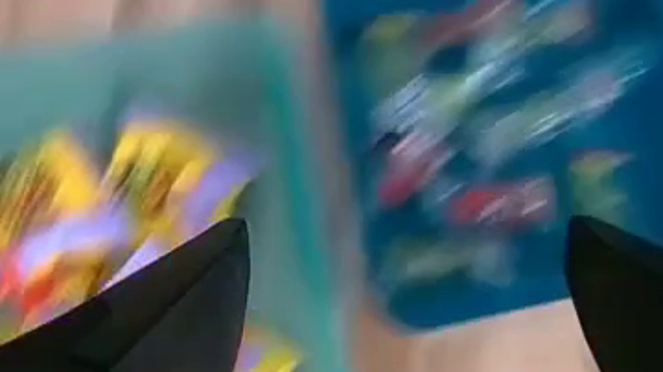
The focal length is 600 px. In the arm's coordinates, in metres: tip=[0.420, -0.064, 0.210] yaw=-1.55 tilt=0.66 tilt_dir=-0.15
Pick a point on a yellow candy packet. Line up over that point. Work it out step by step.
Yellow candy packet: at (267, 358)
Where the gripper would land: (327, 291)
Offset right in the picture ≈ -0.030 m
Offset up in the picture ≈ -0.033 m
Picture right, in the arm's axes = (cos(yaw), sin(yaw)) = (cos(-1.55), sin(-1.55)) = (0.021, -1.000)
Picture up, in the arm's axes = (-sin(yaw), cos(yaw)) = (1.000, 0.021)
Move = offset right · picture right + offset up · picture up = -0.030 · (0.021, -1.000) + (-0.033) · (1.000, 0.021) = (-0.034, 0.029) m
Target = tip + move = (0.420, -0.064) + (-0.034, 0.029) = (0.386, -0.035) m
Distance to move = √((-0.034)² + 0.029²) = 0.045 m
Lined up already (within 0.02 m)? 0.045 ≥ 0.02, so no
